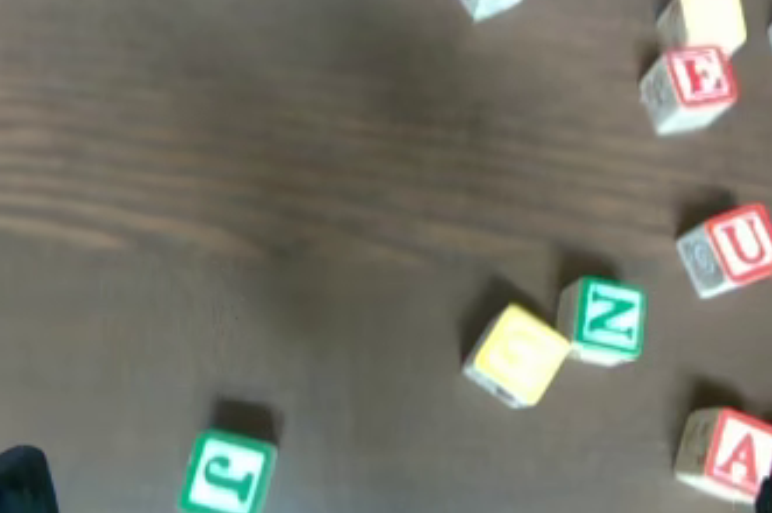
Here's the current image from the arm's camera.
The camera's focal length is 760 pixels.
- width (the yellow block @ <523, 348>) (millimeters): 31
